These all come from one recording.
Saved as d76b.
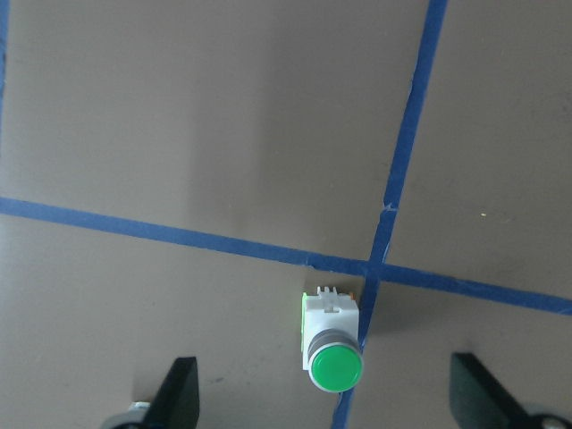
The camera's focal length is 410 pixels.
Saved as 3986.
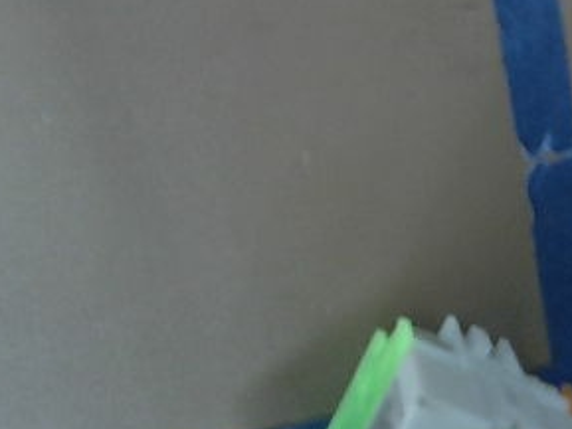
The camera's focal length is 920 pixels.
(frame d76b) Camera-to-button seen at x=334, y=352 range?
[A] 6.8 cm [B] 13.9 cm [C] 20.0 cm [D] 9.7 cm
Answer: C
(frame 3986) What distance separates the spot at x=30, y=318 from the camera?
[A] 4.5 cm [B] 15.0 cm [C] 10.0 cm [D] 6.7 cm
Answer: B
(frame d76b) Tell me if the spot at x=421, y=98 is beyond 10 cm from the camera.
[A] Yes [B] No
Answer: A
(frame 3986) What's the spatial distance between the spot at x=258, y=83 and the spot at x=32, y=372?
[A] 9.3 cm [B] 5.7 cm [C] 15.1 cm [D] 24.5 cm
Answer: B
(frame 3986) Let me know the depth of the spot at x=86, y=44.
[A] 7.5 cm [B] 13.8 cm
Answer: B
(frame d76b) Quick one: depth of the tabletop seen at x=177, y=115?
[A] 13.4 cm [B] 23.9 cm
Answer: B
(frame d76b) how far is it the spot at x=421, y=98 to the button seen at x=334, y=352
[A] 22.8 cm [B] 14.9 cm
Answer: B
